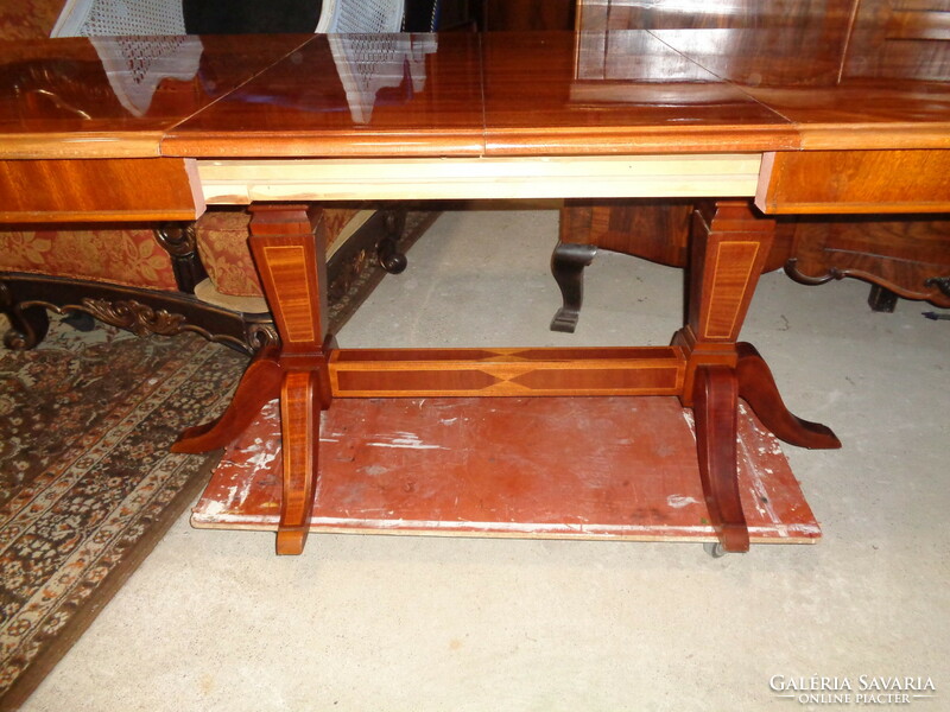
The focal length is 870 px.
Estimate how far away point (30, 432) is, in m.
1.859
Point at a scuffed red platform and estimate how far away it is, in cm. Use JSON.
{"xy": [510, 474], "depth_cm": 162.7}
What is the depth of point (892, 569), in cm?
152.8
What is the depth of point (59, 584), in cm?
151.6
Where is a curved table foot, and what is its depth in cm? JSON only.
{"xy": [298, 458], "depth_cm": 157.9}
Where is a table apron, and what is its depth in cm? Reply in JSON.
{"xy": [483, 177], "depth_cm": 117.6}
